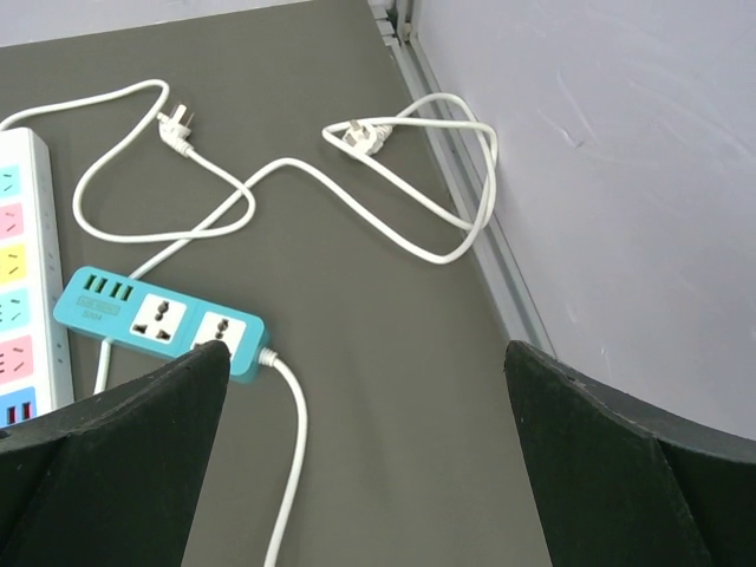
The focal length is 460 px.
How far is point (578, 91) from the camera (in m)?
0.32
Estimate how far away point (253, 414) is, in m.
0.36
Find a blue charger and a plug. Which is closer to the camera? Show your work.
Blue charger: pixel (145, 318), depth ~ 35.5 cm
Plug: pixel (366, 138), depth ~ 44.9 cm
Comparison: 35.5 < 44.9
Closer: blue charger
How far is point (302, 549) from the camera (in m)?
0.33
